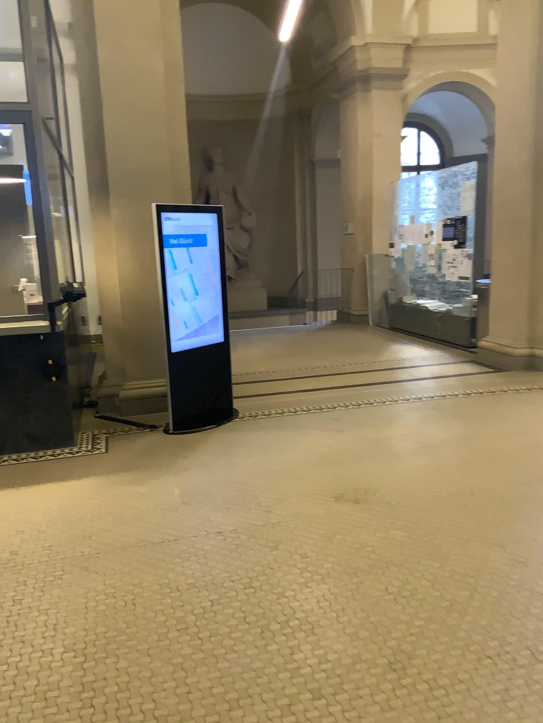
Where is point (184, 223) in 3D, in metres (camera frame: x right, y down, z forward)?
(-0.69, -1.05, 4.81)

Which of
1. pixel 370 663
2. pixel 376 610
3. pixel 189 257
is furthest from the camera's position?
pixel 189 257

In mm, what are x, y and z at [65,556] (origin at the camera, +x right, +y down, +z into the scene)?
(-1013, 1003, 2953)

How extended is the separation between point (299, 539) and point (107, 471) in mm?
1608

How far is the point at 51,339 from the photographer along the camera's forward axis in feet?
14.8

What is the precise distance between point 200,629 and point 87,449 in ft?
7.92

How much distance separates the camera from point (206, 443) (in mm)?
4551

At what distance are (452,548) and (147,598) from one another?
4.76ft

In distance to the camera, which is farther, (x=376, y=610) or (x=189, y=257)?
(x=189, y=257)

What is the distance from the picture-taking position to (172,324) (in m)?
4.76

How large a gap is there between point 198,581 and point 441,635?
106 cm

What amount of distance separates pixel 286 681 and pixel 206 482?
5.99 feet

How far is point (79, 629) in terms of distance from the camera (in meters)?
2.39

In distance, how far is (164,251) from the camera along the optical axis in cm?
460

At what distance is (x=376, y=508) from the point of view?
3.36 meters

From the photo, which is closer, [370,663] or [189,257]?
[370,663]

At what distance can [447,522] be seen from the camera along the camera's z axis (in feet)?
10.3

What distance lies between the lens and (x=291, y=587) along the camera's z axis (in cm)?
262

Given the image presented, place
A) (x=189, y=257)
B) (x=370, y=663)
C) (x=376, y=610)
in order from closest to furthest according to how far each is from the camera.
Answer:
(x=370, y=663)
(x=376, y=610)
(x=189, y=257)

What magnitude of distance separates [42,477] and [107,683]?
2122mm

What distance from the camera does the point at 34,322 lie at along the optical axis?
4.39 m

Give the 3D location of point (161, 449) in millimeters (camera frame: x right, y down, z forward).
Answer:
(-812, 712, 4453)
